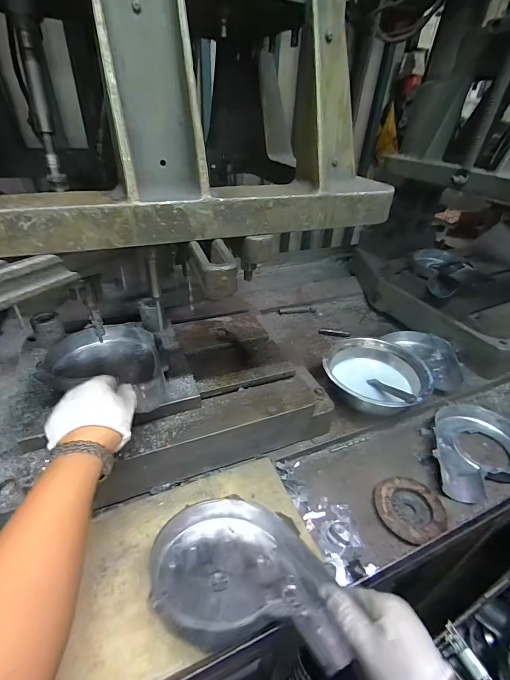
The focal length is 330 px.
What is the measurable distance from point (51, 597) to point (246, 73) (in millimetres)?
630

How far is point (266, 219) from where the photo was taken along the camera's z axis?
318 mm

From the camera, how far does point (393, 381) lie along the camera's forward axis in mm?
634

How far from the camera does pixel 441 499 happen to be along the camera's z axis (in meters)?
0.494

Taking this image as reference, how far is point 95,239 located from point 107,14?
165mm

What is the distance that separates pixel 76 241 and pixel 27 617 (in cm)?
25.9

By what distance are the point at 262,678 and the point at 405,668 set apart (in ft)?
1.378

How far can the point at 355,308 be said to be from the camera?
3.219ft

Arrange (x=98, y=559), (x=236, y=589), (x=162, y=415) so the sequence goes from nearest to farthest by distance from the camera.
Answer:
(x=236, y=589) < (x=98, y=559) < (x=162, y=415)

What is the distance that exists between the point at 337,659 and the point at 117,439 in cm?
27.8

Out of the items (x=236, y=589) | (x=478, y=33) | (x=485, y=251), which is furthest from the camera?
(x=485, y=251)

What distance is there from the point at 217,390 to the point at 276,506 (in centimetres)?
18.6

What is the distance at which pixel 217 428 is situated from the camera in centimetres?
46.6

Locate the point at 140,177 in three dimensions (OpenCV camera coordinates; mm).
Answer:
(-101, -143, 293)

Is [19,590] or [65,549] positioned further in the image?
[65,549]

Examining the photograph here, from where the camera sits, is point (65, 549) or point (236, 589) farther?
point (236, 589)

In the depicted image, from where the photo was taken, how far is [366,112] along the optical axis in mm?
1422

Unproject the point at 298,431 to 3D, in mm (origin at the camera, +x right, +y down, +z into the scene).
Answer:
(68, 145, 530)

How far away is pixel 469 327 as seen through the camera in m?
0.755

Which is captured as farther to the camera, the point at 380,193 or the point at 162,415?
the point at 162,415

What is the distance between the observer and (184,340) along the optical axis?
622mm

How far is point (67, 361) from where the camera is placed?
51.0cm

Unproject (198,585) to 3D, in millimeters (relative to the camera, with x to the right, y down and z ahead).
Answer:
(-56, 244, 332)
